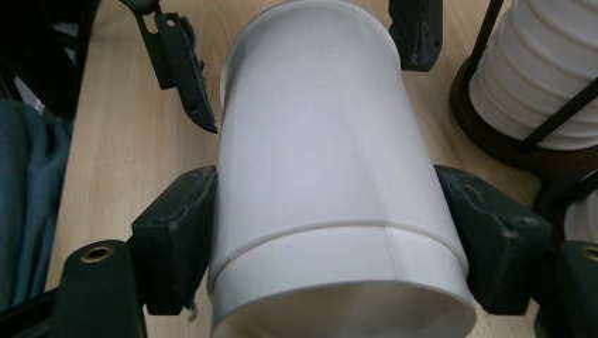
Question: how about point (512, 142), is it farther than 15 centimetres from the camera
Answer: yep

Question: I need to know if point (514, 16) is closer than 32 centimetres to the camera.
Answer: yep

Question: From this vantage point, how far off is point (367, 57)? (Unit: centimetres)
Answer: 9.0 centimetres

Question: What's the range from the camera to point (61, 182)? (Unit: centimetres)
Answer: 23.8 centimetres

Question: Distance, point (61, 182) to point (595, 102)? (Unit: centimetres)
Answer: 34.3 centimetres

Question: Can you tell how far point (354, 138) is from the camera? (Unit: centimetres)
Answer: 7.0 centimetres

